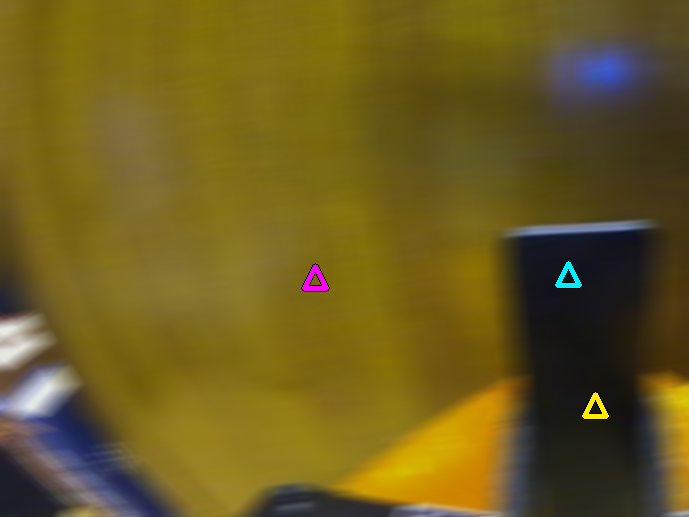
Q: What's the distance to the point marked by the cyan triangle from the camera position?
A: 9.9 cm
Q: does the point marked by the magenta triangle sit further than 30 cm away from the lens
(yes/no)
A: no
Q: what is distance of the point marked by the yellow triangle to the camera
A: 10.9 cm
